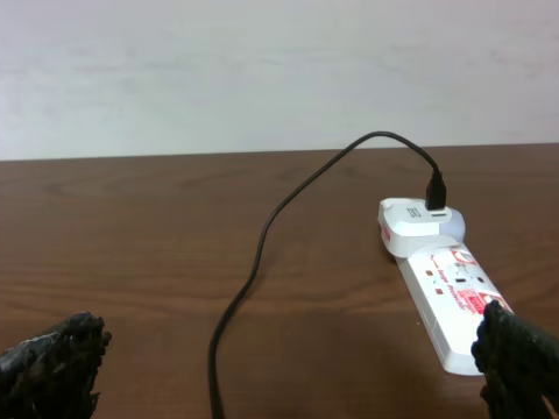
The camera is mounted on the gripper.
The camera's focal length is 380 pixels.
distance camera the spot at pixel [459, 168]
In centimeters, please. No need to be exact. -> About 54 centimeters from the camera.
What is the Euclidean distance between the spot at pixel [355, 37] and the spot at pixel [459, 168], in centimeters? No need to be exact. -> Just about 24 centimeters.
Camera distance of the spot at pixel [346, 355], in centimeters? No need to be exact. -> Around 28 centimeters.
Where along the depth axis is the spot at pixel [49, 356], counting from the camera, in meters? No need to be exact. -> About 0.08 meters.
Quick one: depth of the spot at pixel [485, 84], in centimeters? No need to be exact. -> I'd say 57 centimeters.
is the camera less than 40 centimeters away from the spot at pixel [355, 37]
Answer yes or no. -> no
